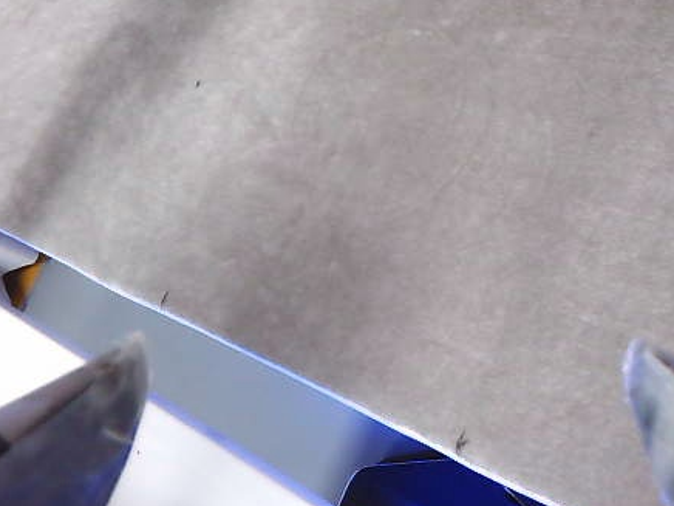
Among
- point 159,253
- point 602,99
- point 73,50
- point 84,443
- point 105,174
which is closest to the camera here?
point 84,443

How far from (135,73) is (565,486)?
42.3 cm

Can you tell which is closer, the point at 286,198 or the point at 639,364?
the point at 639,364

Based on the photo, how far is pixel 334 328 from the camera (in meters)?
0.381

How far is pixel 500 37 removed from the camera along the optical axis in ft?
1.255

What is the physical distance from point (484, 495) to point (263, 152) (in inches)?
26.87

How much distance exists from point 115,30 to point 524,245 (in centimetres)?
39.9

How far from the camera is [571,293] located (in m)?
0.320

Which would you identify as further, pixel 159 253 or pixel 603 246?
pixel 159 253

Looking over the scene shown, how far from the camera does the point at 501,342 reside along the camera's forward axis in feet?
1.083

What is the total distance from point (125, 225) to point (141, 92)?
10.8cm

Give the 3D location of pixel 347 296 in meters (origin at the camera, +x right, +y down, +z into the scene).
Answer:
(0.006, 0.024, 0.383)

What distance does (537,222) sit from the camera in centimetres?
33.9

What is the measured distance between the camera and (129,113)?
1.736 ft

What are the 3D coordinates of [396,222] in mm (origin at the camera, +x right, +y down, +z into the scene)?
(33, -17, 381)

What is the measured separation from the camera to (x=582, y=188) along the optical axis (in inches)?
13.08

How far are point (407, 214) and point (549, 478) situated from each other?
152 mm

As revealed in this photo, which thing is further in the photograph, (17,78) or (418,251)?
(17,78)

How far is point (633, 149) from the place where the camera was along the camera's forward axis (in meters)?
0.325

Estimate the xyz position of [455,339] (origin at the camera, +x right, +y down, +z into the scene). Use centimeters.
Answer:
(5.9, 4.3, 34.3)

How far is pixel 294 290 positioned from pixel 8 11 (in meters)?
0.455

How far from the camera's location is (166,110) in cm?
51.0

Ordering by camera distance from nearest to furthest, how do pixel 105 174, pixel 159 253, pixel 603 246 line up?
pixel 603 246 → pixel 159 253 → pixel 105 174
